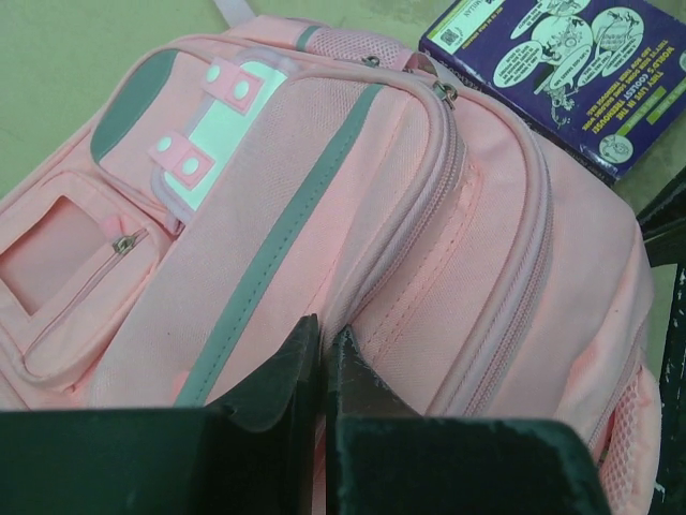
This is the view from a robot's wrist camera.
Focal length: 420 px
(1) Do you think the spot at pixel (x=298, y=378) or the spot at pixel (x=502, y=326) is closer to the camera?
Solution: The spot at pixel (x=298, y=378).
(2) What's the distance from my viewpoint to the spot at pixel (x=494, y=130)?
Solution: 6.2 inches.
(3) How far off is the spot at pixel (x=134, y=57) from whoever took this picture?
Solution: 16.3 inches.
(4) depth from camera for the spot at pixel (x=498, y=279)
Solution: 5.6 inches.
